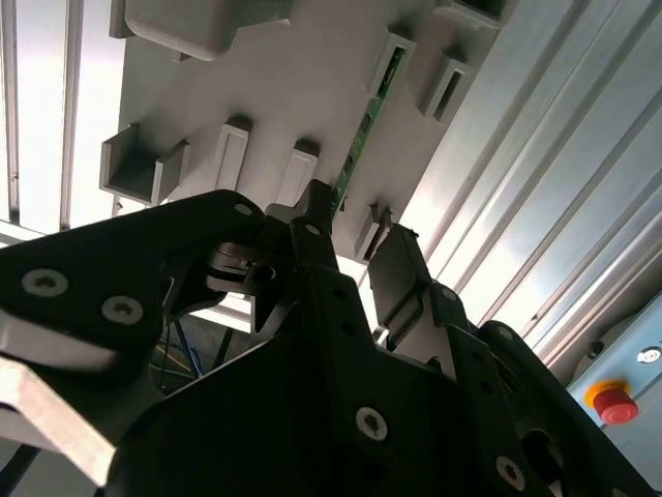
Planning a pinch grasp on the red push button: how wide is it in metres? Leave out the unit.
0.029
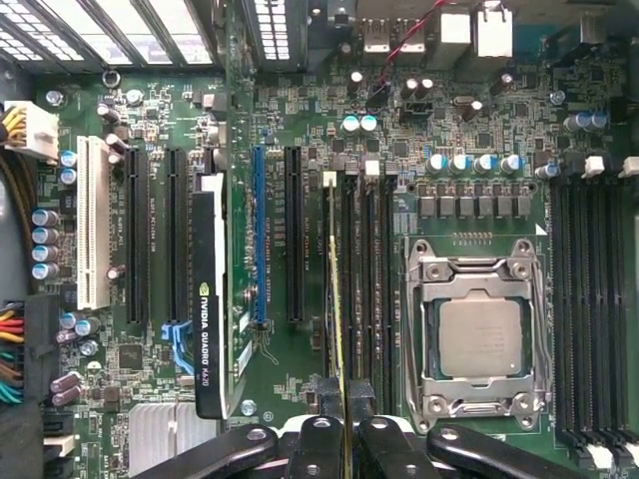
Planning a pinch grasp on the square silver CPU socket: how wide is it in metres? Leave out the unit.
0.044
